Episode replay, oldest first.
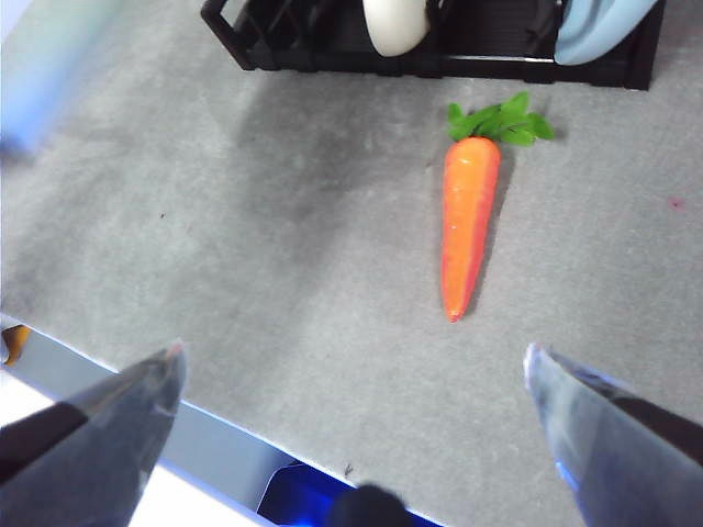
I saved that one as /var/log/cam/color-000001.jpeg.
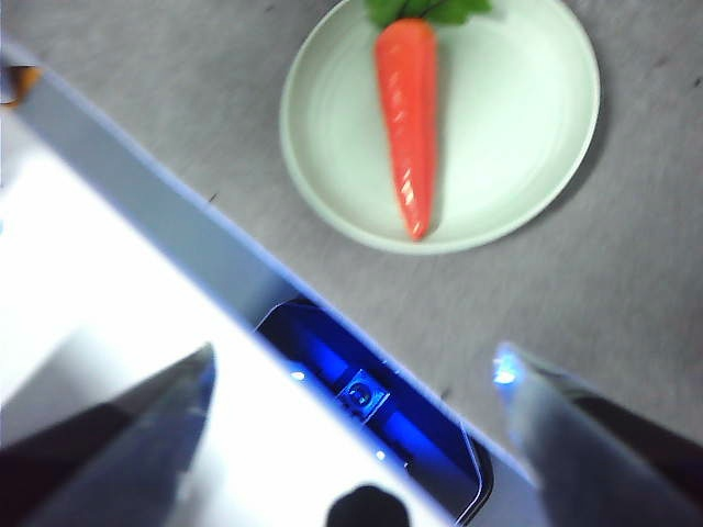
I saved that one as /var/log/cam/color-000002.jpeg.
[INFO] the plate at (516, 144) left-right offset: Right by 10 centimeters.
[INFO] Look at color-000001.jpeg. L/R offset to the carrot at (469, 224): Right by 8 centimeters.
